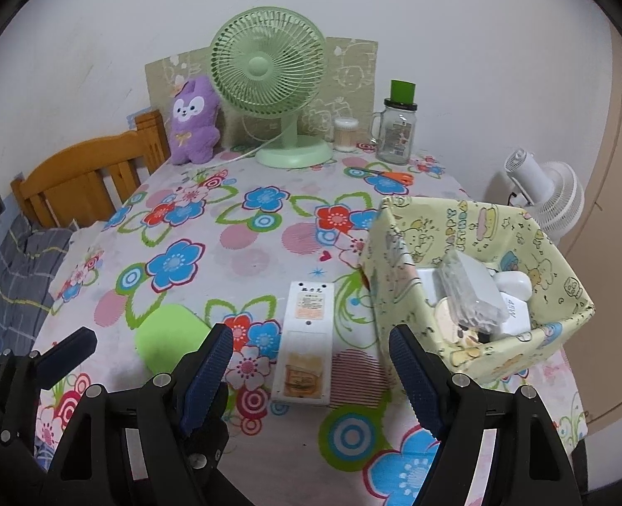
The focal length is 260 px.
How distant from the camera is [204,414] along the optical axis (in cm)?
7.4

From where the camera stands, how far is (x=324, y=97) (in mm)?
552

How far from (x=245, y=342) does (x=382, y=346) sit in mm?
124

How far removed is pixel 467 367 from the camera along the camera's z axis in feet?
0.35

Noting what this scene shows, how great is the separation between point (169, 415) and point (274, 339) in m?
0.17

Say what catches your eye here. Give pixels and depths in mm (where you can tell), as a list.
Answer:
- cotton-swab tub [346, 135]: 542 mm
- green fan [271, 85]: 352 mm
- white fan [549, 189]
- purple plush [192, 122]: 485 mm
- white remote [306, 343]: 202 mm
- yellow cartoon-print box [400, 268]: 166 mm

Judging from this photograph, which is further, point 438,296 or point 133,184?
point 133,184

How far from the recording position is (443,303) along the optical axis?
213 millimetres

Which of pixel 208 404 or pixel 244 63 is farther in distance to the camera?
pixel 244 63

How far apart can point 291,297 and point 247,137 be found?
53.5 centimetres

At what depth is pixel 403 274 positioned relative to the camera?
0.521 feet

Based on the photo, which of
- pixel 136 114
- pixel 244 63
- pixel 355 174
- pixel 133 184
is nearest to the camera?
pixel 244 63

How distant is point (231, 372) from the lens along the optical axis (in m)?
0.20

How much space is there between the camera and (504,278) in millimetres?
213

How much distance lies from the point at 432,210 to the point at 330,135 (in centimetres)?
48.6

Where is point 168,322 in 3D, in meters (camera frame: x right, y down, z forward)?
(-0.146, 0.070, 0.226)

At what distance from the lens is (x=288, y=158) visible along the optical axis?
19.34 inches

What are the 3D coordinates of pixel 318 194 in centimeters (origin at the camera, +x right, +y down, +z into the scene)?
(1.2, -9.7, 41.7)
